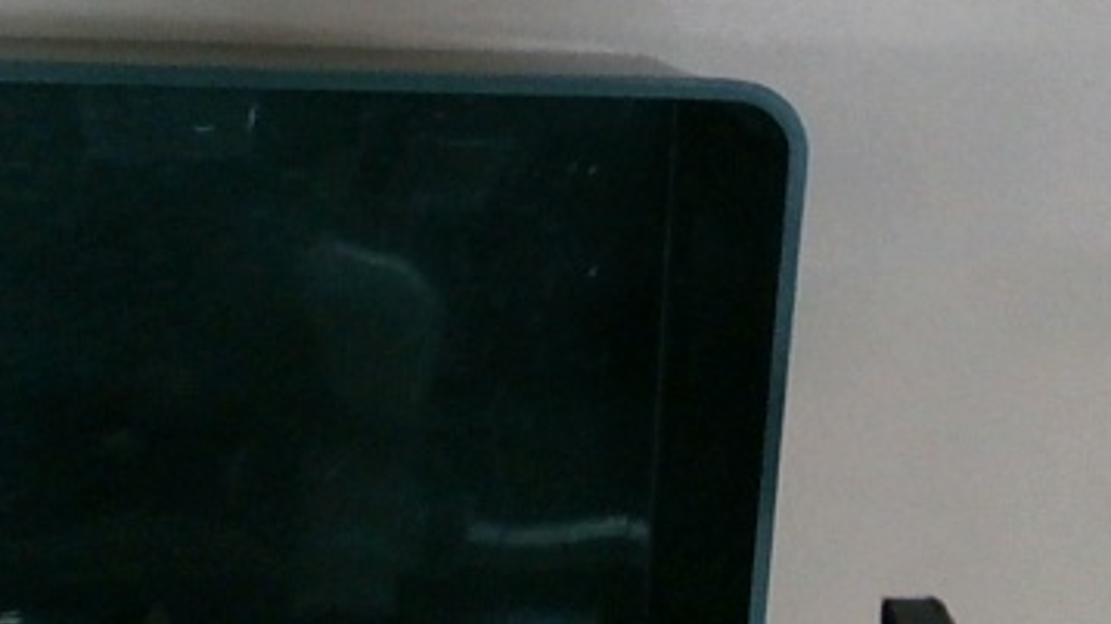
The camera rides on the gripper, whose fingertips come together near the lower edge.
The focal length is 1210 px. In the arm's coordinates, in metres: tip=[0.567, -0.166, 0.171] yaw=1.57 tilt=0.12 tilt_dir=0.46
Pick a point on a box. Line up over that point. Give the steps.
Box: at (361, 361)
Going straight down, the gripper lands at: (526, 259)
Error right in the picture ≈ -0.047 m
Error up in the picture ≈ -0.028 m
Picture right, in the arm's axes = (cos(yaw), sin(yaw)) = (cos(1.57), sin(1.57)) = (0.001, 1.000)
Picture up, in the arm's axes = (-sin(yaw), cos(yaw)) = (-1.000, 0.001)
Move = error right · picture right + error up · picture up = -0.047 · (0.001, 1.000) + (-0.028) · (-1.000, 0.001) = (0.028, -0.047) m
New position = tip + move = (0.567, -0.166) + (0.028, -0.047) = (0.595, -0.213) m
Distance to move = √(0.028² + (-0.047)²) = 0.055 m
Lined up before moving (within 0.02 m)? 0.055 ≥ 0.02, so no
